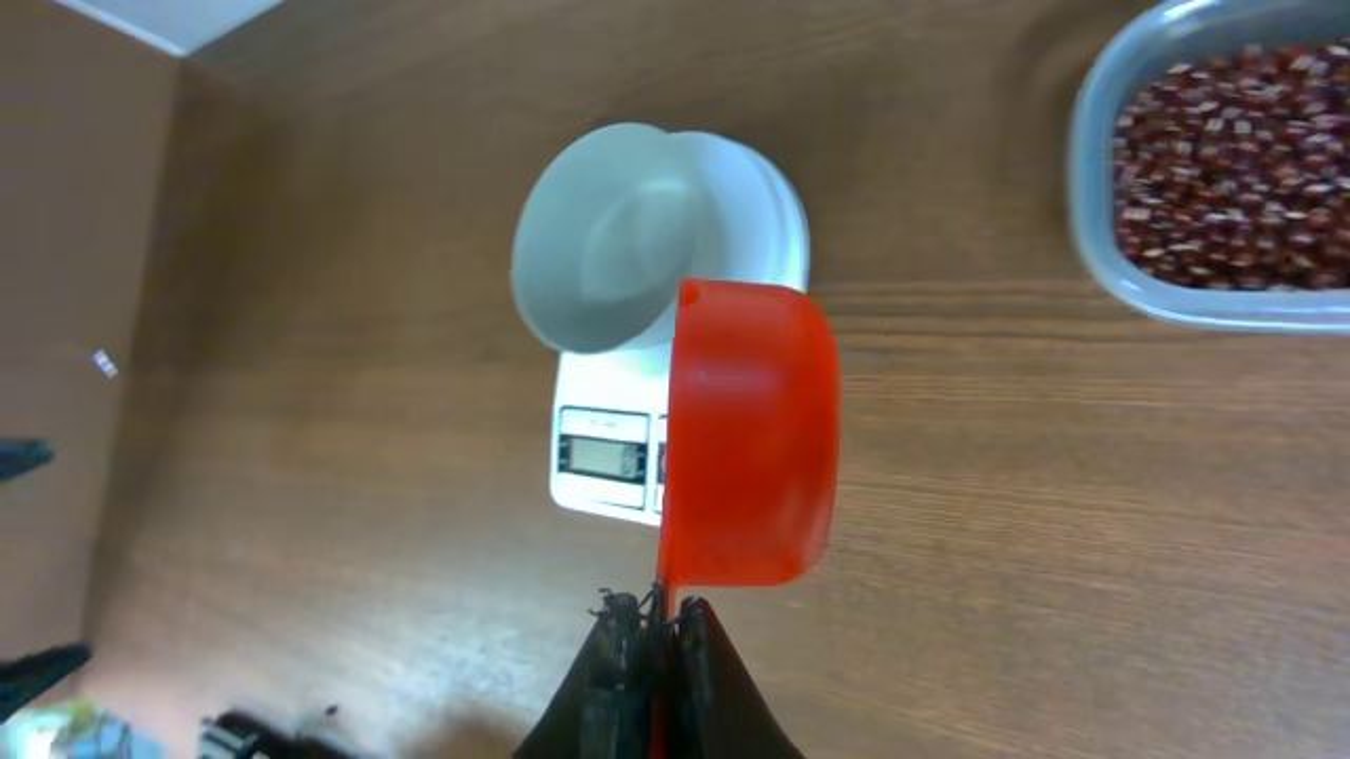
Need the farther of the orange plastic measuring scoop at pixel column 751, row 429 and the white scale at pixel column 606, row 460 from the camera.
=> Between the orange plastic measuring scoop at pixel column 751, row 429 and the white scale at pixel column 606, row 460, the greater distance from the camera belongs to the white scale.
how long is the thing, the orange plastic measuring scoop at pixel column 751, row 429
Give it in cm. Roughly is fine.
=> The span of the orange plastic measuring scoop at pixel column 751, row 429 along its longest direction is 5 cm.
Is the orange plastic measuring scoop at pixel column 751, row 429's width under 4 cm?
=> Yes.
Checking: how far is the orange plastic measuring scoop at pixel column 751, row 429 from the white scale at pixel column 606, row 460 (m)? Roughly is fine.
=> The Euclidean distance from the orange plastic measuring scoop at pixel column 751, row 429 to the white scale at pixel column 606, row 460 measures 0.32 m.
